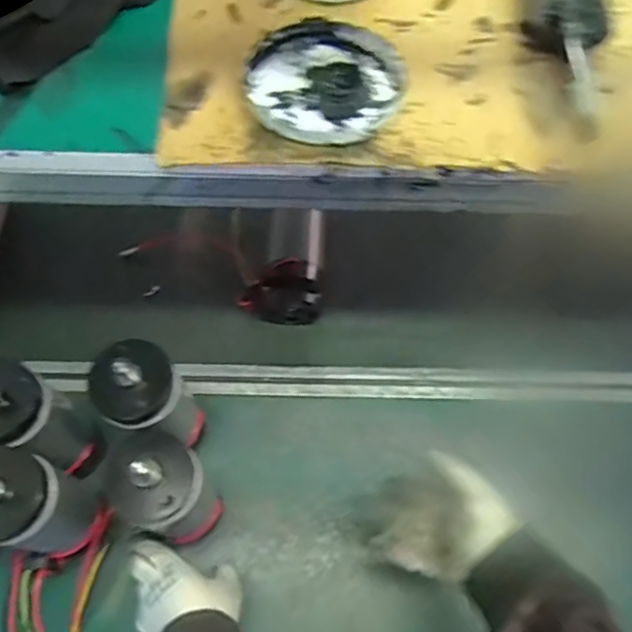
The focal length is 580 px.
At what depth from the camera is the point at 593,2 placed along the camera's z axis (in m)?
0.489

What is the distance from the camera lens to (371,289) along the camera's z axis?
2.687 ft

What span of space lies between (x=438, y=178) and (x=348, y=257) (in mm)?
364

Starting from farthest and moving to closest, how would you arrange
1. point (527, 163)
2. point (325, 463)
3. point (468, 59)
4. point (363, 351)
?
point (363, 351) → point (325, 463) → point (468, 59) → point (527, 163)

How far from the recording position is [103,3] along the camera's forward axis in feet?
1.616

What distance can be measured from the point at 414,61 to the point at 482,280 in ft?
1.225

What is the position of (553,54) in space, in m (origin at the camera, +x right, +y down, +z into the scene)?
(0.194, -0.213, 0.474)

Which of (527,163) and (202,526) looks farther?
(202,526)

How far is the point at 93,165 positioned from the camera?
0.440m

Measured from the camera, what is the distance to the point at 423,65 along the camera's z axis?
18.68 inches

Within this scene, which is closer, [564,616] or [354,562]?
[564,616]

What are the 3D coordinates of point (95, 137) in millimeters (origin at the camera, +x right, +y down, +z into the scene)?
(-166, -134, 438)

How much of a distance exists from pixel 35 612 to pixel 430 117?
0.626 m

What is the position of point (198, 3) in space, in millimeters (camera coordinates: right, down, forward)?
(-100, -267, 497)

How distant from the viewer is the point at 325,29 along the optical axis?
48.0cm

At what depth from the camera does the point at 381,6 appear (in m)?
0.508

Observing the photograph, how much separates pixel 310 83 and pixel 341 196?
0.295 feet

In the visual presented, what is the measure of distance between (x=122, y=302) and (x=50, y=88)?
419mm

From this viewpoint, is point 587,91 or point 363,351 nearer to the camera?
point 587,91

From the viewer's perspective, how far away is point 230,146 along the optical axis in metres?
0.421

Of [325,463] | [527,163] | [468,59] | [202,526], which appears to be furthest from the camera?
[325,463]

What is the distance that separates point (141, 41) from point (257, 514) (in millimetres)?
513

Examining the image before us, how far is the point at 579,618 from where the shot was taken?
0.436 meters
